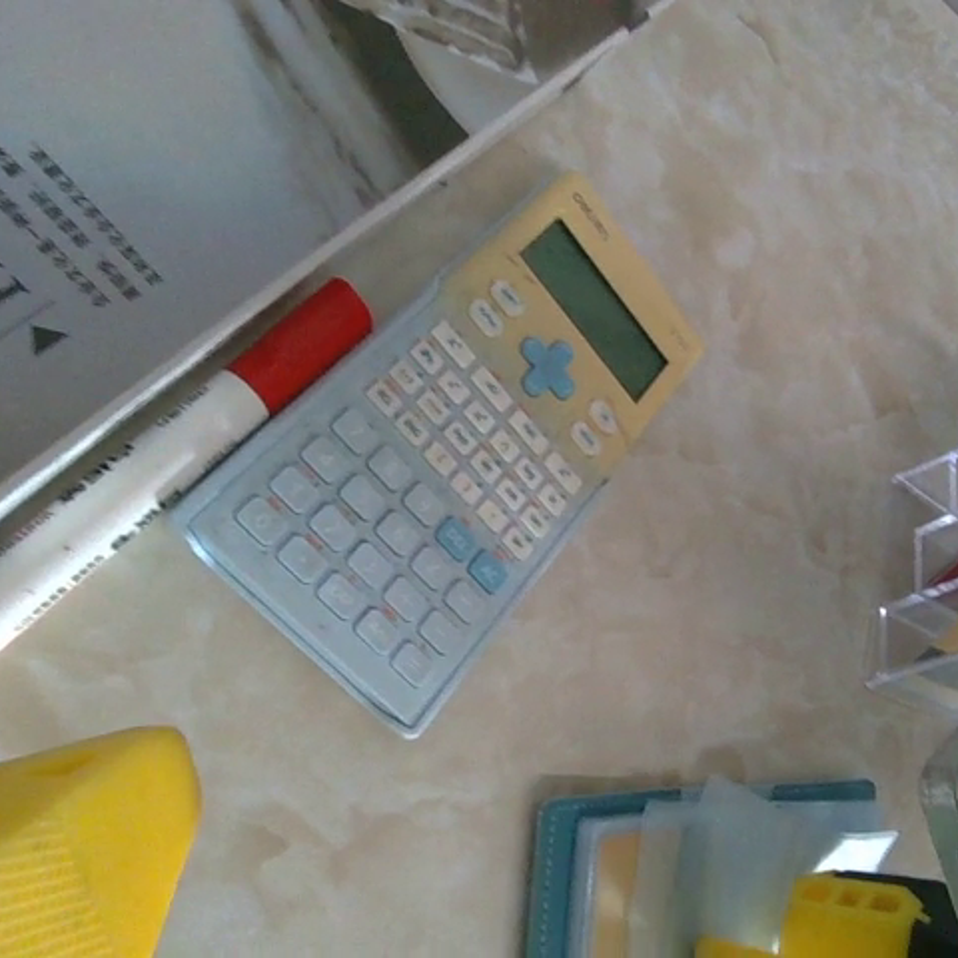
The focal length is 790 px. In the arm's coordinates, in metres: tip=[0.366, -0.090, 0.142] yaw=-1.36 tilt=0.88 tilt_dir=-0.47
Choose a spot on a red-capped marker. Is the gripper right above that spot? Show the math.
Red-capped marker: pixel (150, 470)
Spot straight below the gripper: (272, 697)
Gap right in the picture ≈ -0.035 m
Gap up in the picture ≈ 0.050 m
Picture right, in the arm's axes = (cos(yaw), sin(yaw)) = (cos(-1.36), sin(-1.36)) = (0.209, -0.978)
Picture up, in the arm's axes = (-sin(yaw), cos(yaw)) = (0.978, 0.209)
Move = gap right * picture right + gap up * picture up = -0.035 * (0.209, -0.978) + 0.050 * (0.978, 0.209) = (0.042, 0.045) m
New position = tip + move = (0.366, -0.090) + (0.042, 0.045) = (0.408, -0.045) m
Distance to move = sqrt(0.042^2 + 0.045^2) = 0.062 m
Lined up (within 0.02 m)? 0.062 >= 0.02, so no
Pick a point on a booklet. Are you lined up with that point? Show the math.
Booklet: pixel (150, 180)
Spot straight below the gripper: (272, 697)
Gap right in the picture ≈ -0.044 m
Gap up in the picture ≈ 0.105 m
Picture right, in the arm's axes = (cos(yaw), sin(yaw)) = (cos(-1.36), sin(-1.36)) = (0.209, -0.978)
Picture up, in the arm's axes = (-sin(yaw), cos(yaw)) = (0.978, 0.209)
Move = gap right * picture right + gap up * picture up = -0.044 * (0.209, -0.978) + 0.105 * (0.978, 0.209) = (0.093, 0.065) m
New position = tip + move = (0.366, -0.090) + (0.093, 0.065) = (0.459, -0.025) m
Distance to move = sqrt(0.093^2 + 0.065^2) = 0.113 m
Lined up (within 0.02 m)? 0.113 >= 0.02, so no
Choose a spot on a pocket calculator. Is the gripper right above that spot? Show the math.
Pocket calculator: pixel (440, 450)
Spot straight below the gripper: (272, 697)
Gap right in the picture ≈ 0.033 m
Gap up in the picture ≈ 0.063 m
Picture right, in the arm's axes = (cos(yaw), sin(yaw)) = (cos(-1.36), sin(-1.36)) = (0.209, -0.978)
Picture up, in the arm's axes = (-sin(yaw), cos(yaw)) = (0.978, 0.209)
Move = gap right * picture right + gap up * picture up = 0.033 * (0.209, -0.978) + 0.063 * (0.978, 0.209) = (0.069, -0.019) m
New position = tip + move = (0.366, -0.090) + (0.069, -0.019) = (0.435, -0.109) m
Distance to move = sqrt(0.069^2 + (-0.019)^2) = 0.072 m
Lined up (within 0.02 m)? 0.072 >= 0.02, so no
